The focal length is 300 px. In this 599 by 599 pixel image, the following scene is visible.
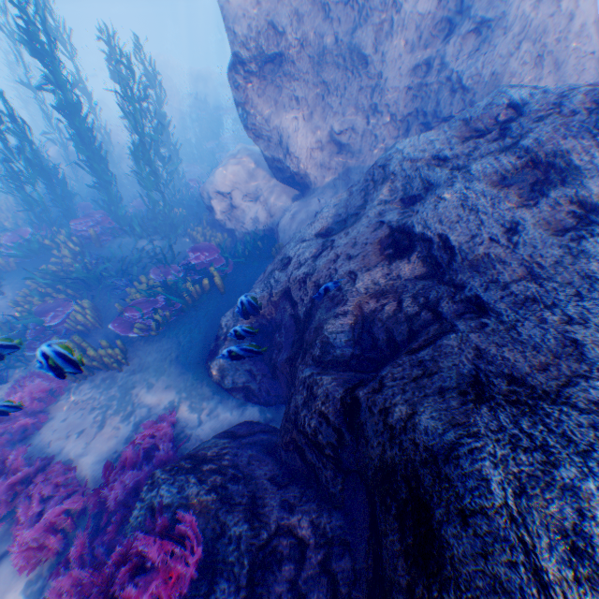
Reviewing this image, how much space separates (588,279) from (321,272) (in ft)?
11.4

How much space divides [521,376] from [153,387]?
250 inches

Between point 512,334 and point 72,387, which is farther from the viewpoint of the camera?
point 72,387

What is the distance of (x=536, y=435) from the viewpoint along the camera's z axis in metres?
1.92

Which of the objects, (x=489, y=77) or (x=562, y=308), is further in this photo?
(x=489, y=77)

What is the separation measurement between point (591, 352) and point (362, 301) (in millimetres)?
2535

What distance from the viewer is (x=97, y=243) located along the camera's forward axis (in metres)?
10.1

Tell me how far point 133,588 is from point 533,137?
7.27 m

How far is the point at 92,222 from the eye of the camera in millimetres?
10180

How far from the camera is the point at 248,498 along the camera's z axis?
12.4 feet

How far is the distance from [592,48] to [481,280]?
24.1 ft

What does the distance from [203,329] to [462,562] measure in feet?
21.0

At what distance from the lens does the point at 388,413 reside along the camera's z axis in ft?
9.02

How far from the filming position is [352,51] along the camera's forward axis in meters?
7.94

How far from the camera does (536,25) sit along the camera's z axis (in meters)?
6.33

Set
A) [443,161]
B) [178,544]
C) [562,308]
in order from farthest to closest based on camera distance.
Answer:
[443,161], [178,544], [562,308]

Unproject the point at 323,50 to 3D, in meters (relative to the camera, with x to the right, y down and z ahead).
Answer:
(0.65, -6.80, 8.16)

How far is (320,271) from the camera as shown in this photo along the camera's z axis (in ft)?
17.8

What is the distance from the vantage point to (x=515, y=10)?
6348 millimetres

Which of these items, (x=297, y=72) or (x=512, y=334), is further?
(x=297, y=72)

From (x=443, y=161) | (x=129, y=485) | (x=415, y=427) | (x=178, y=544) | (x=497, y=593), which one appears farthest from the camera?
(x=443, y=161)

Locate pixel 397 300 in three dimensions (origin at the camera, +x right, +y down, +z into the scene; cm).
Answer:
(136, 2, 417)

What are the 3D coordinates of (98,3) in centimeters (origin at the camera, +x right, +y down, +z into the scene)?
(-3779, -5576, 5638)
